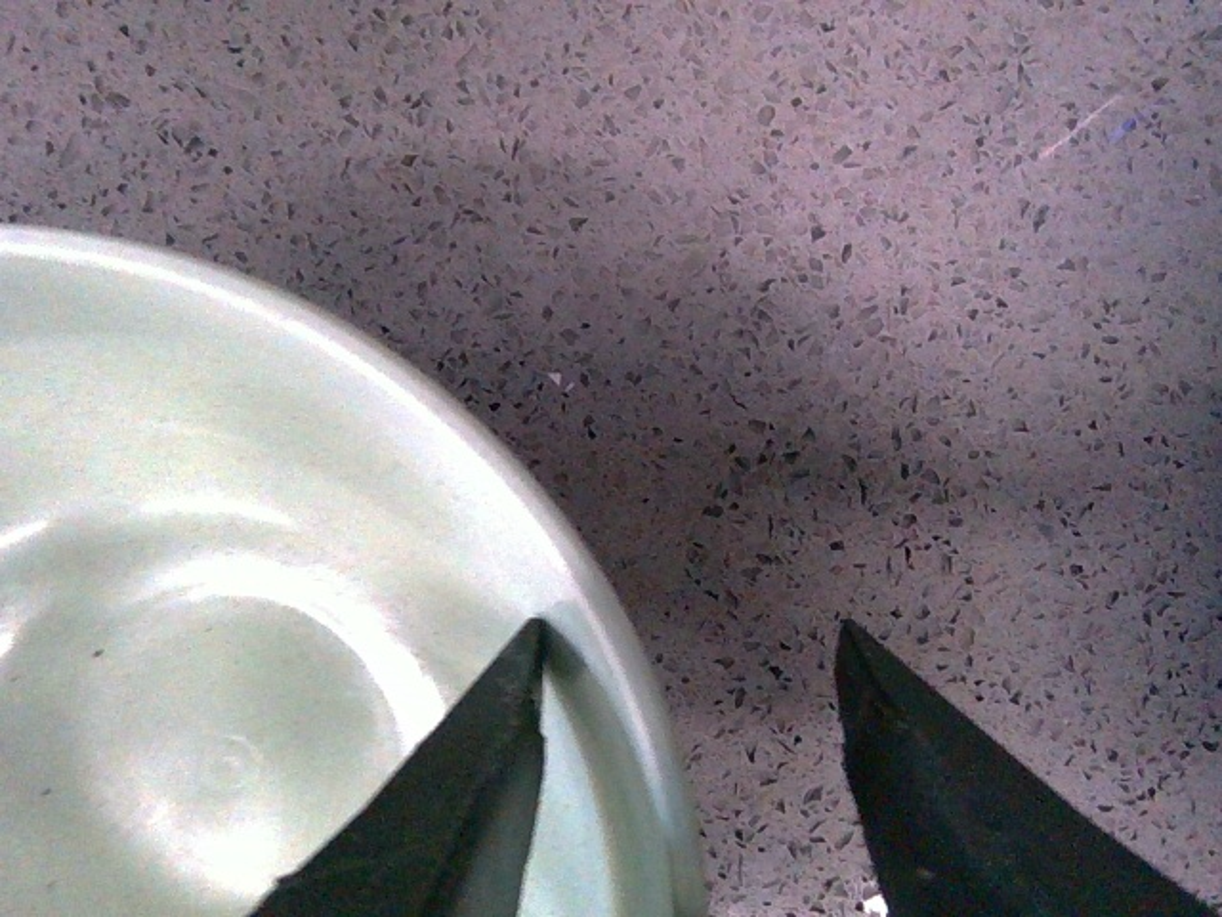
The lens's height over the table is 12.0 cm.
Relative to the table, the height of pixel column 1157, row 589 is 0.0 cm.
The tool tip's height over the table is 1.9 cm.
